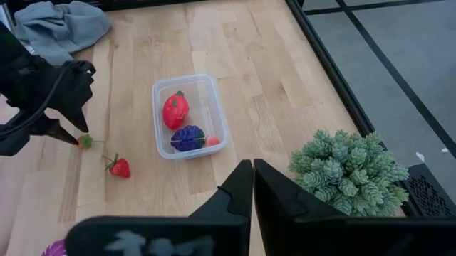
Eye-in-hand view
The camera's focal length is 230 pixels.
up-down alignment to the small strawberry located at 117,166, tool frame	down 14.0 cm
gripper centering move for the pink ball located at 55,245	left 25.3 cm, down 21.0 cm
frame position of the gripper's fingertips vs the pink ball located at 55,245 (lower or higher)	higher
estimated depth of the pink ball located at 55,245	32.0 cm
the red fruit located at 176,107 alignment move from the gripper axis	left 10.8 cm, down 5.7 cm
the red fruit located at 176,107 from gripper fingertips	34.1 cm
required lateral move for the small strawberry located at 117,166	left
